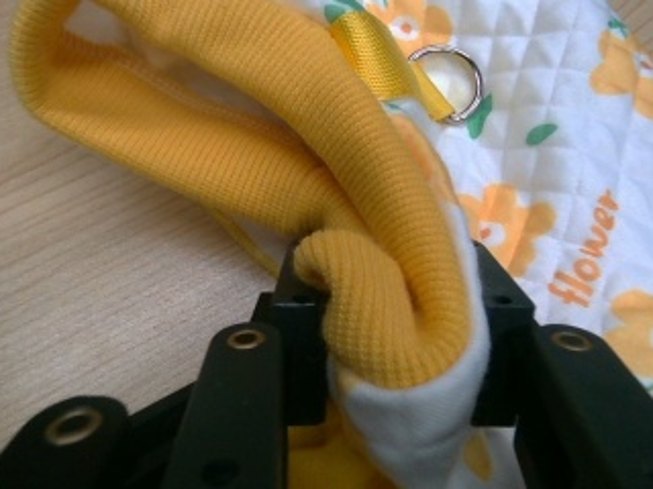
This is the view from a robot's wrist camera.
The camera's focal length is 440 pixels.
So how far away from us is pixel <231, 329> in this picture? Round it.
7 centimeters from the camera.
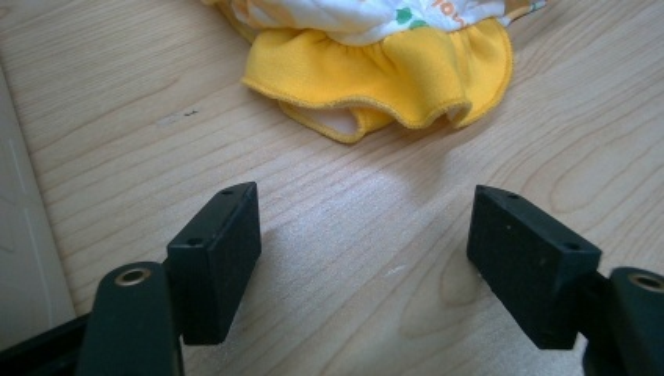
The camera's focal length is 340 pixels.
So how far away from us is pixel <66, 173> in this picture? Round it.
12 centimeters from the camera.
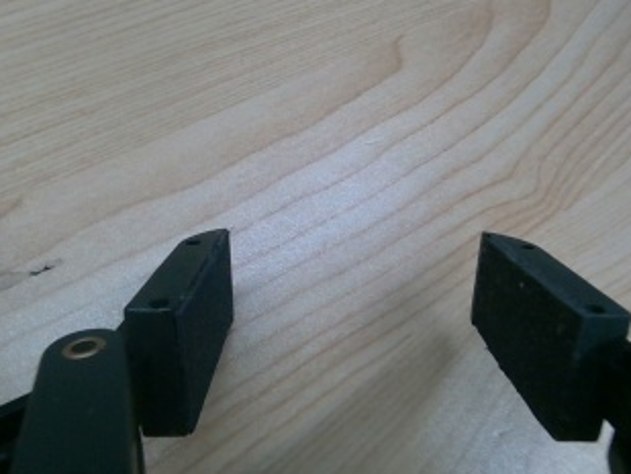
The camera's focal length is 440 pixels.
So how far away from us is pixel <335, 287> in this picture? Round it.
11 centimeters from the camera.
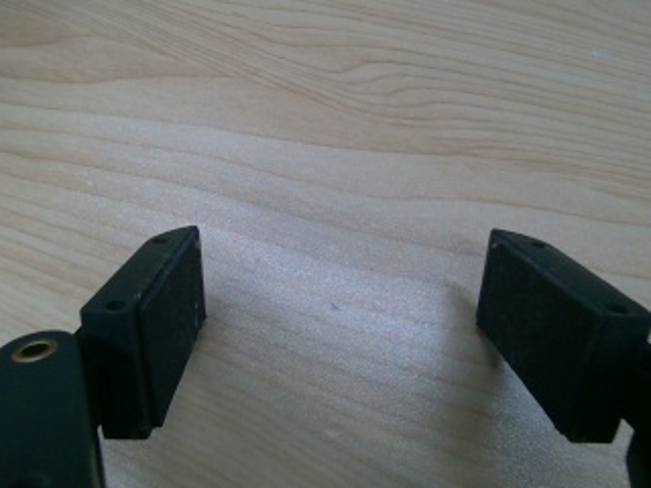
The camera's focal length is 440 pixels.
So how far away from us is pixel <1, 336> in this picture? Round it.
10 centimeters from the camera.
